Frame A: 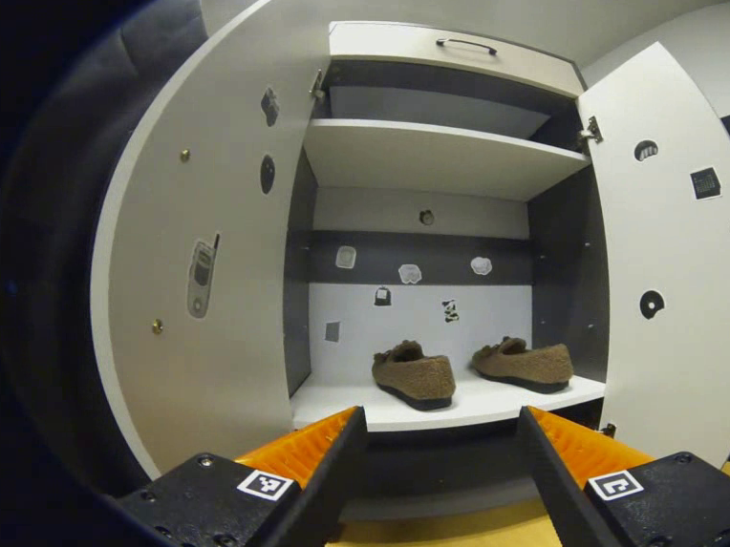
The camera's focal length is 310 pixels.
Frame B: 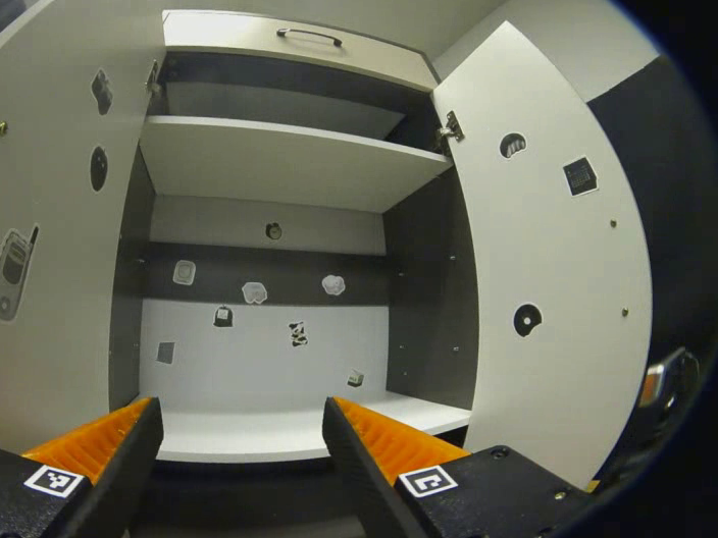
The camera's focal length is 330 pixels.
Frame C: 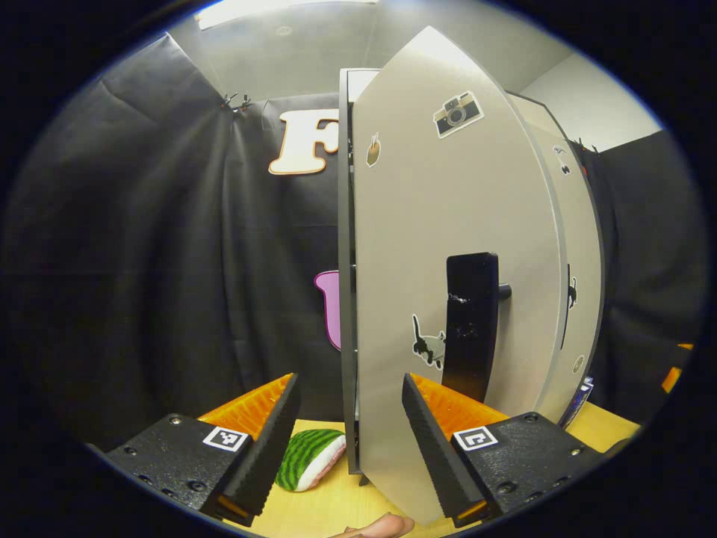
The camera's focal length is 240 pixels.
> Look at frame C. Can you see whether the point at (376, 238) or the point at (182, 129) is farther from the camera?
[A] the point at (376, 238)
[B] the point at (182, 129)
B
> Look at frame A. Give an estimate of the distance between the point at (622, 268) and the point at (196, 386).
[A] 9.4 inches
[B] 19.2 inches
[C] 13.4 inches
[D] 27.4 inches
B
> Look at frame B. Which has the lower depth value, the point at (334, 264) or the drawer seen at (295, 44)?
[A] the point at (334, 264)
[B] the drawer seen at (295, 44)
B
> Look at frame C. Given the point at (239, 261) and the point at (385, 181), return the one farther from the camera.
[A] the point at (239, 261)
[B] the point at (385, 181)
A
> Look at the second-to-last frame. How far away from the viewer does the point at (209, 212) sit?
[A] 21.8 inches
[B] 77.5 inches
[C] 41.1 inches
A
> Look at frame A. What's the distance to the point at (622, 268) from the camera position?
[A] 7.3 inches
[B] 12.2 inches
B
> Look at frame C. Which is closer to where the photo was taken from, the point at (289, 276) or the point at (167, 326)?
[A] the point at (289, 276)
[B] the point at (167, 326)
B
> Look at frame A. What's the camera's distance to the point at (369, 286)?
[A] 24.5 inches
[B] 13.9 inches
A
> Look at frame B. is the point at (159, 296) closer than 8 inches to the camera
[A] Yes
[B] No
B
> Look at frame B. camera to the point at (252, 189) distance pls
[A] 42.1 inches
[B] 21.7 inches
B
